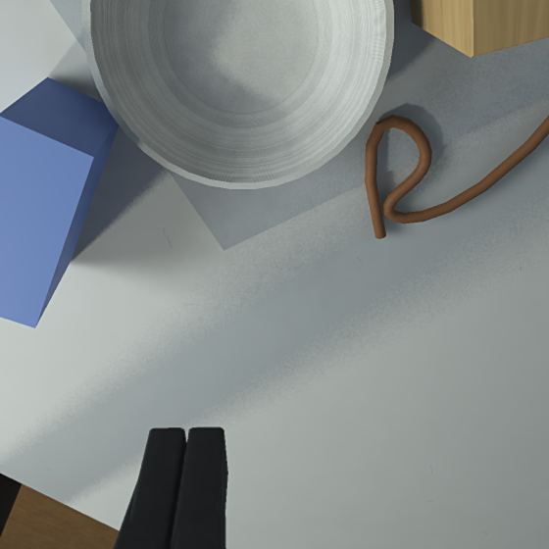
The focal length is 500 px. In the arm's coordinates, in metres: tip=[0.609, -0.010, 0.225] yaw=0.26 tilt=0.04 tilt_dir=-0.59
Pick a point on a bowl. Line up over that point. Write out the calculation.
Bowl: pixel (239, 80)
Going straight down, the gripper lands at: (221, 170)
Error right in the image: about 0.010 m
Error up in the image: about 0.033 m
Image right, in the arm's axes = (cos(yaw), sin(yaw)) = (cos(0.26), sin(0.26)) = (0.966, 0.257)
Image up, in the arm's axes = (-sin(yaw), cos(yaw)) = (-0.257, 0.966)
Move = error right * image right + error up * image up = 0.010 * (0.966, 0.257) + 0.033 * (-0.257, 0.966) = (0.001, 0.034) m
New position = tip + move = (0.609, -0.010) + (0.001, 0.034) = (0.610, 0.024) m
Length of the move = sqrt(0.001^2 + 0.034^2) = 0.034 m
Lined up to begin with (within 0.02 m)? 0.034 >= 0.02, so no
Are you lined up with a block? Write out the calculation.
Block: pixel (46, 190)
Going straight down, the gripper lands at: (221, 170)
Error right in the image: about -0.065 m
Error up in the image: about 0.005 m (measured parallel to the ground, though from here the point appears below the landing spot)
Image right, in the arm's axes = (cos(yaw), sin(yaw)) = (cos(0.26), sin(0.26)) = (0.966, 0.257)
Image up, in the arm's axes = (-sin(yaw), cos(yaw)) = (-0.257, 0.966)
Move = error right * image right + error up * image up = -0.065 * (0.966, 0.257) + 0.005 * (-0.257, 0.966) = (-0.064, -0.012) m
New position = tip + move = (0.609, -0.010) + (-0.064, -0.012) = (0.545, -0.022) m
Length of the move = sqrt((-0.064)^2 + (-0.012)^2) = 0.065 m
Lined up (within 0.02 m)? 0.065 >= 0.02, so no
